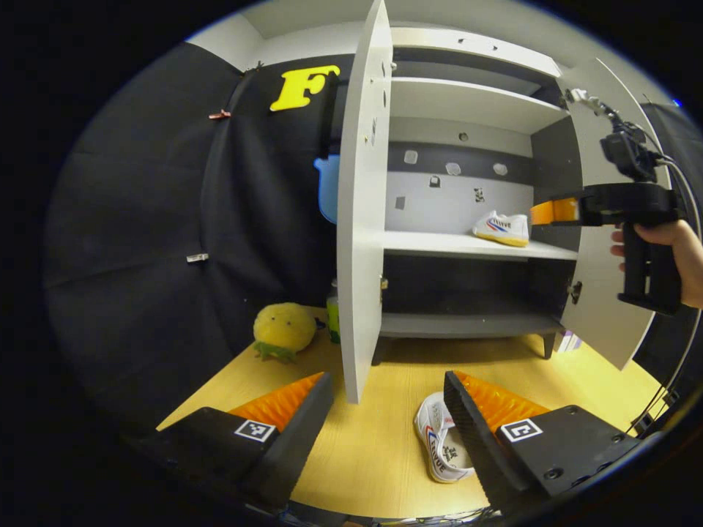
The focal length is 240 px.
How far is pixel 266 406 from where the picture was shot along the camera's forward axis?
10.0 cm

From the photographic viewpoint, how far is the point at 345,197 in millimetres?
201

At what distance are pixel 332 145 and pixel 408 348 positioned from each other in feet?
2.619

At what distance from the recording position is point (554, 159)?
1.331 feet

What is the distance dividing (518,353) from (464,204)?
0.529 meters

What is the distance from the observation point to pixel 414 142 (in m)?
0.629

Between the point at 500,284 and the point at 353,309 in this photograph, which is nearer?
the point at 353,309

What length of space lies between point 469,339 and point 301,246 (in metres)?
0.671

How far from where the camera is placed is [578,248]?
0.349 m

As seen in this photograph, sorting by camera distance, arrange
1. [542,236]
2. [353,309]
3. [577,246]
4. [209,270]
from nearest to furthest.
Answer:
[353,309]
[577,246]
[542,236]
[209,270]

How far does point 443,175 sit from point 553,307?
1.786 feet

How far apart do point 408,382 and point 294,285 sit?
1.965 ft

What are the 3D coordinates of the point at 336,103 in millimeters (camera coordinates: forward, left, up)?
(715, 91, 706)

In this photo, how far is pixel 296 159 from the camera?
79.2 centimetres

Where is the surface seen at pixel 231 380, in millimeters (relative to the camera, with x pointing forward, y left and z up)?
(427, 291, -301)

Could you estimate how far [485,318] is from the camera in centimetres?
46.6

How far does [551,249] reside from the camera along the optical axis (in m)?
0.388

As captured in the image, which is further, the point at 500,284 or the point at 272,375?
the point at 500,284

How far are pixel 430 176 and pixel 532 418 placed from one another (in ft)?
2.360

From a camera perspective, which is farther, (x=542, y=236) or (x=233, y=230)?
(x=233, y=230)

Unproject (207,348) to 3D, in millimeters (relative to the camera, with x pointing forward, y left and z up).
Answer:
(804, 633, -398)

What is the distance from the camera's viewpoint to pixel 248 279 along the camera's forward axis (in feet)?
2.892

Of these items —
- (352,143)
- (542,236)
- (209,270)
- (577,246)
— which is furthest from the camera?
(209,270)
